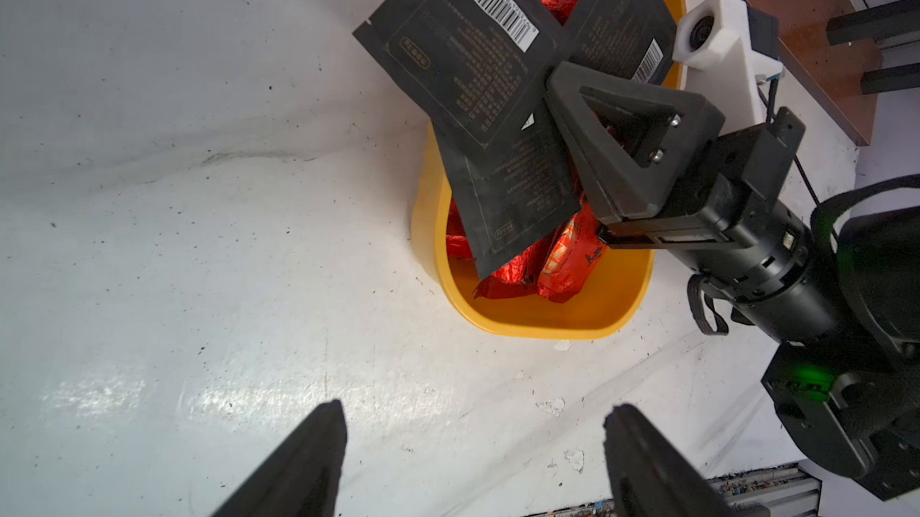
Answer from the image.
The lateral move that lines the hand up with the red sachets seen at x=563, y=265 is 5.2 cm right.
The approach-axis offset between the TCP and the red sachets seen at x=563, y=265 is 13.6 cm.
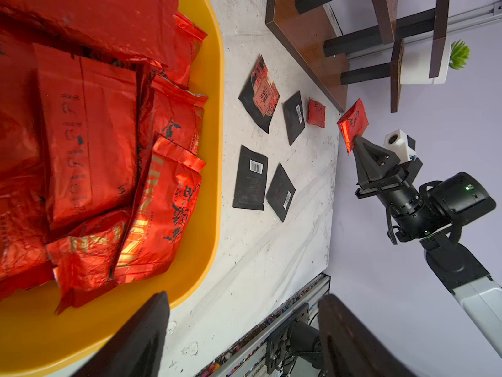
The lateral move that lines the hand up with the storage box seen at x=213, y=182 is 3.1 cm left.
The approach-axis offset between the TCP and the storage box seen at x=213, y=182 is 11.6 cm.
